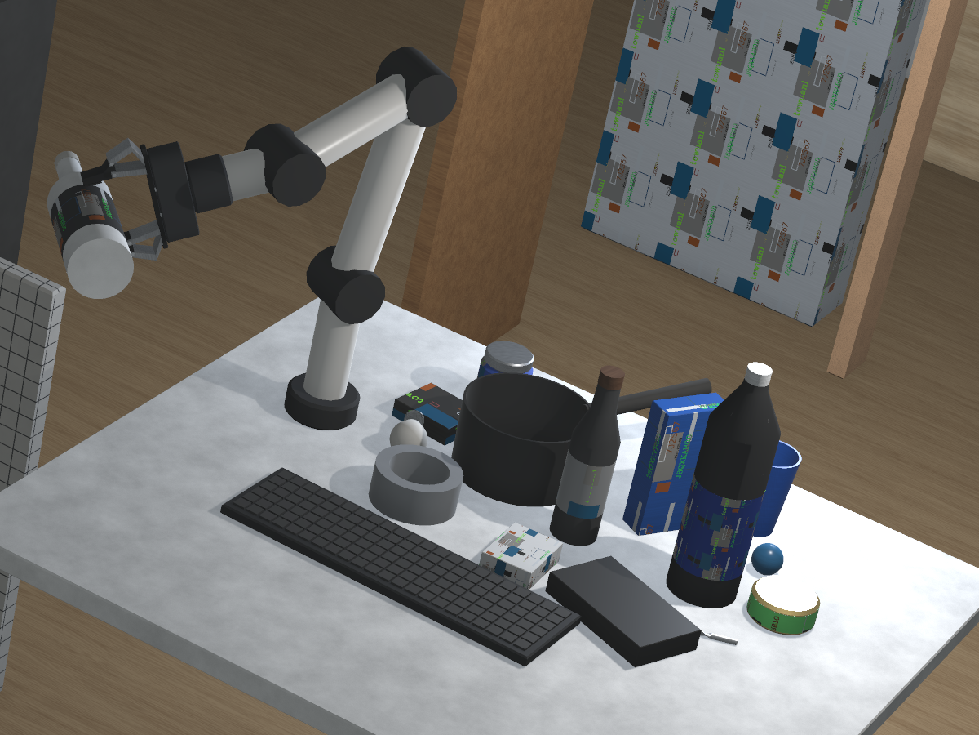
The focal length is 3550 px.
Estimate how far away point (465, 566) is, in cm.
423.8
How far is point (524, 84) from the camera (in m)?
6.157
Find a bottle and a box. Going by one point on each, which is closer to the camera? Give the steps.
Bottle: pixel (88, 232), depth ≈ 404.0 cm
Box: pixel (432, 410), depth ≈ 453.3 cm
Compare the depths: 404.0 < 453.3
Answer: bottle
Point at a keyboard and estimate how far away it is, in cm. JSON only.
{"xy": [402, 566], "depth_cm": 421.0}
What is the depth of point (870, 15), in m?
6.540
